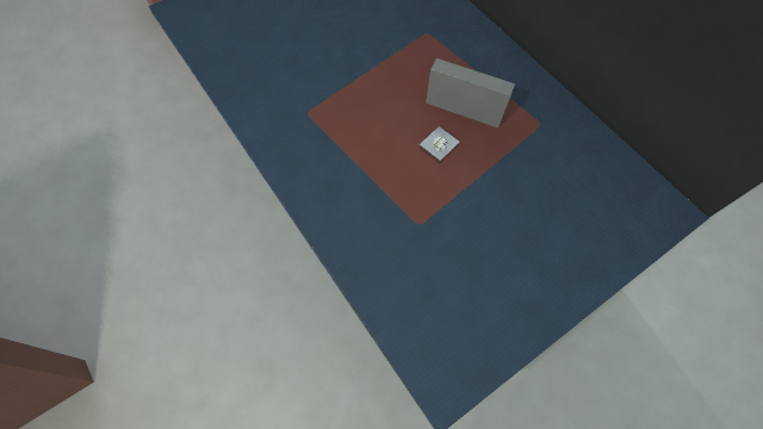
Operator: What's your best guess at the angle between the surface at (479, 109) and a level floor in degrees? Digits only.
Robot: 90
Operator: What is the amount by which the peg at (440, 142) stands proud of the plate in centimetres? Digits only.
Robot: 1.1
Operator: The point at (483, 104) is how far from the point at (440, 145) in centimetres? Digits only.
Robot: 13.0
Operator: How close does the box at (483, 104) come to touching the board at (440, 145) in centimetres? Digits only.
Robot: 5.9
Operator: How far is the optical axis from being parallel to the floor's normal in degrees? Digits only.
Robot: 26
